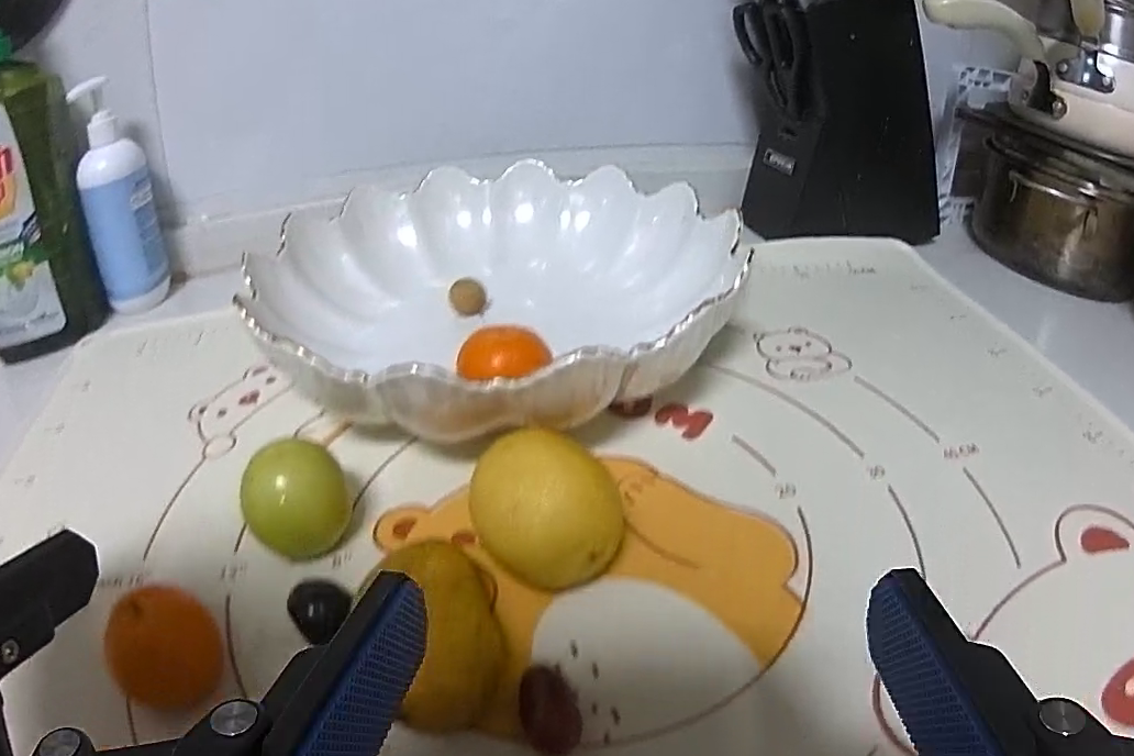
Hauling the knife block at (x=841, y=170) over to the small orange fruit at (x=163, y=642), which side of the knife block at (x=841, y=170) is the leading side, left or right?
left
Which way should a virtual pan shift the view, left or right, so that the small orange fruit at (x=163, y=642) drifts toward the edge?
right
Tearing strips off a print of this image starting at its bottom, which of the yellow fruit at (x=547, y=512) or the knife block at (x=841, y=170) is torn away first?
the yellow fruit
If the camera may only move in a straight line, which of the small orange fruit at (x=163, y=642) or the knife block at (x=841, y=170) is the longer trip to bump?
the knife block
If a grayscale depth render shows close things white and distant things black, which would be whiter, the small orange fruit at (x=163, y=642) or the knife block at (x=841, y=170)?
the small orange fruit
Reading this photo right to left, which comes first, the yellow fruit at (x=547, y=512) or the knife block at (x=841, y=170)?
the knife block
